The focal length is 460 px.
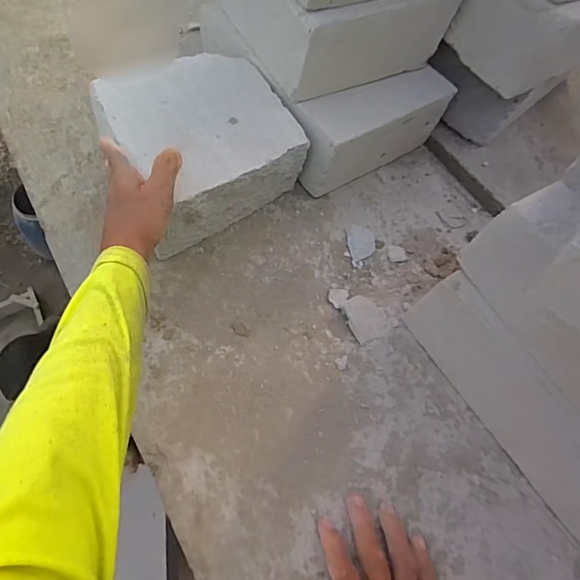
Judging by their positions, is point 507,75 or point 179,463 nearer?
point 179,463

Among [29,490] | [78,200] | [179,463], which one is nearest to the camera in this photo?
[29,490]

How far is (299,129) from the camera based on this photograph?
20.06 inches

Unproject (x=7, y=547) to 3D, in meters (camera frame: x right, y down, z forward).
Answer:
(-0.133, 0.120, 0.210)

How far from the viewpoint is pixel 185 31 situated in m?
0.691

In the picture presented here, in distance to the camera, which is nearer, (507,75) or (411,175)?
(507,75)

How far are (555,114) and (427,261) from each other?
1.181 ft

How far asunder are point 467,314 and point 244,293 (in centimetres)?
22.3

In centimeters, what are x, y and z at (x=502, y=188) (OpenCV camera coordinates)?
(27.3, -13.8, 63.3)

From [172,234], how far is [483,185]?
16.30 inches

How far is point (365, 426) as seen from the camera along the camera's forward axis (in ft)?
1.585

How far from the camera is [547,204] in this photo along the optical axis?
1.245 feet

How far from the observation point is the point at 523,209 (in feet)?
1.239

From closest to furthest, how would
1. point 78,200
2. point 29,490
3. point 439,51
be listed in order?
point 29,490
point 78,200
point 439,51

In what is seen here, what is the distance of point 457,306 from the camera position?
1.508ft

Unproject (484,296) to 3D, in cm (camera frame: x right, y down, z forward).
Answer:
(17.1, 0.3, 44.3)

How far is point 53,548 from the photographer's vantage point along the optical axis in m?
0.224

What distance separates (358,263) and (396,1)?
287mm

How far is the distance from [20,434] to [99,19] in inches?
27.38

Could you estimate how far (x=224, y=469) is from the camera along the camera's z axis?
440 mm

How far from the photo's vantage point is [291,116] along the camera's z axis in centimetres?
51.6

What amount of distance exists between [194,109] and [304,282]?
0.237 m

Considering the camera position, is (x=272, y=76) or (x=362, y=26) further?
(x=272, y=76)
